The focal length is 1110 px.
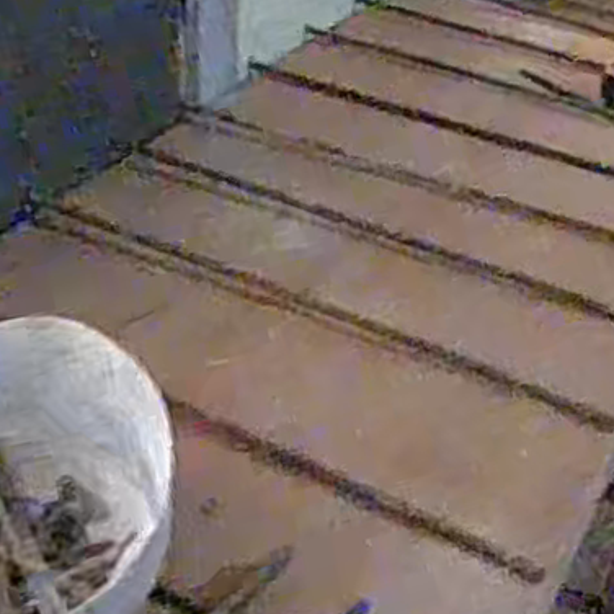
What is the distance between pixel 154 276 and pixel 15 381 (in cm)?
24.5

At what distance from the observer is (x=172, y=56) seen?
1174 mm

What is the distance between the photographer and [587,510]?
80.6cm

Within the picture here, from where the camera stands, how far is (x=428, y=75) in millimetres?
1314

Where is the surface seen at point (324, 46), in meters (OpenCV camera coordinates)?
(0.020, -0.312, 1.317)

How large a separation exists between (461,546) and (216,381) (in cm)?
25.8

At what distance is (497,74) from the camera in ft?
4.403

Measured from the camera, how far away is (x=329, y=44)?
4.340 ft

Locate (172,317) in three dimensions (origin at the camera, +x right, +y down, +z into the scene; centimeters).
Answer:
(-11.1, 0.6, 97.0)

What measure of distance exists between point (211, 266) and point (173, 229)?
0.063m

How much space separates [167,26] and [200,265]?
0.952ft

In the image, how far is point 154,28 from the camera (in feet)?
3.742

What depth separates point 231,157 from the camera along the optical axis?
1.151m

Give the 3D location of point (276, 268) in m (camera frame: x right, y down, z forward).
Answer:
(-0.026, -0.036, 1.024)

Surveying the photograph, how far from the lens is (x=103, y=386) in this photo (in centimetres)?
73.7

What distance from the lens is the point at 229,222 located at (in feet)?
3.503
